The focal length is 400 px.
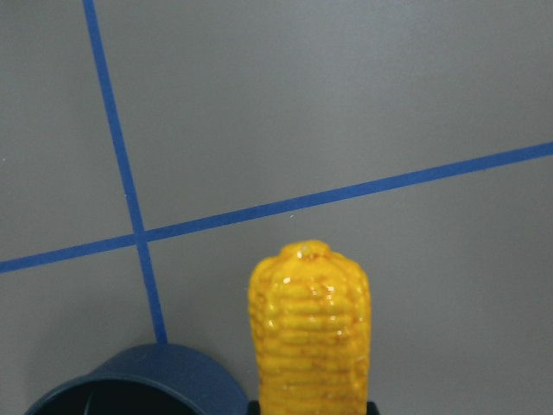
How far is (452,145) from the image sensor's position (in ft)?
1.055

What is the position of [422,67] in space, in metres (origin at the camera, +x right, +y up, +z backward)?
(0.119, 0.113, -0.324)

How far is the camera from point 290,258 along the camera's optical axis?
0.142 metres

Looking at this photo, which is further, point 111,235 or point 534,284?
point 111,235

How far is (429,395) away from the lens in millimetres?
324

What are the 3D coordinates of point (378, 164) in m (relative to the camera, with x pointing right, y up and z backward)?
(0.083, 0.034, -0.328)

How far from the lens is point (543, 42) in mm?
314

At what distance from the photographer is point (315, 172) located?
0.333 m

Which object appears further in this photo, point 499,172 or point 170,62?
point 170,62

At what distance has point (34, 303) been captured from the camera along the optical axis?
1.178 feet

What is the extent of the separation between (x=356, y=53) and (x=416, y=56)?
0.158 feet

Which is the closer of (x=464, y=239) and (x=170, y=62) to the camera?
(x=464, y=239)

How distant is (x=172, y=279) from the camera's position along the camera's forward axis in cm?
34.6

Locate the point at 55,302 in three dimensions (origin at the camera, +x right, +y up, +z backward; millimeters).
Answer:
(-198, -86, -357)

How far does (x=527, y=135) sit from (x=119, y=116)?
0.340 meters

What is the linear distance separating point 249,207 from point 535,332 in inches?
9.84

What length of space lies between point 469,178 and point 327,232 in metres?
0.122

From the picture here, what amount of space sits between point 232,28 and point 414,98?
164 millimetres

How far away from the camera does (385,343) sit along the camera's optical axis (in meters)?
0.327

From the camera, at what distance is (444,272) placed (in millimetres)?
322

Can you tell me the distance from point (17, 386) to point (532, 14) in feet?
1.782
